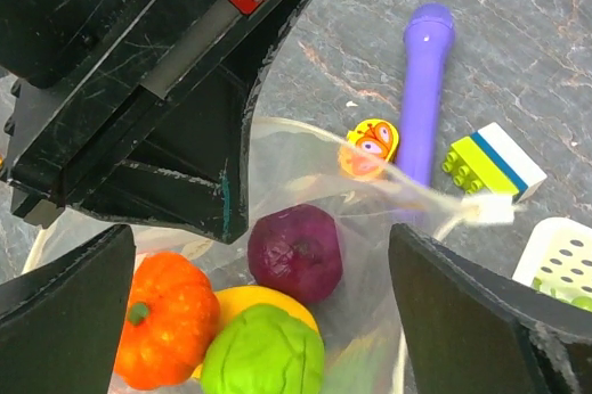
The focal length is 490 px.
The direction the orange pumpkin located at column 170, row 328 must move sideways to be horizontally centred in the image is right.
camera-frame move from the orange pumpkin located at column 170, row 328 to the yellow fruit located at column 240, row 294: 3.8 cm to the right, 1.0 cm up and 4.0 cm forward
